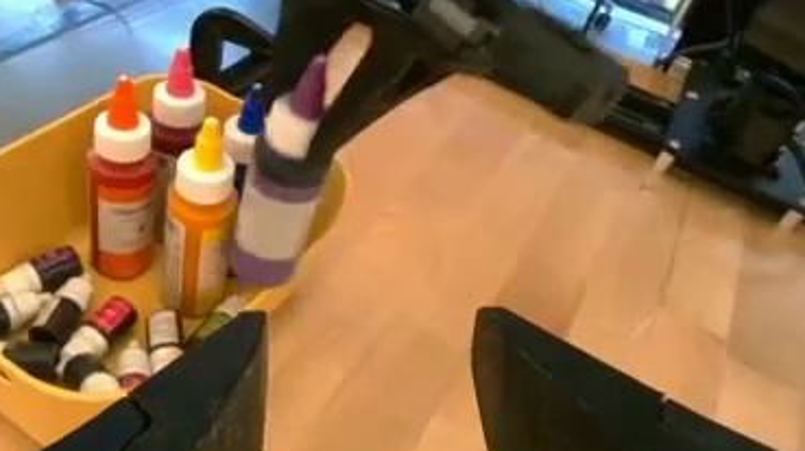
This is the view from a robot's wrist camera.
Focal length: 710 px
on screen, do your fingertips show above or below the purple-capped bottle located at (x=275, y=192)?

below

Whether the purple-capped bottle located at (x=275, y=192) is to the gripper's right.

no

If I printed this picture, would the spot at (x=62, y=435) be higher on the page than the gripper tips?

no

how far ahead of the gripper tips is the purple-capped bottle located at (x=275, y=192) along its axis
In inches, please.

7.7

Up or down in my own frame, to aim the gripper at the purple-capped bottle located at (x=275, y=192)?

down

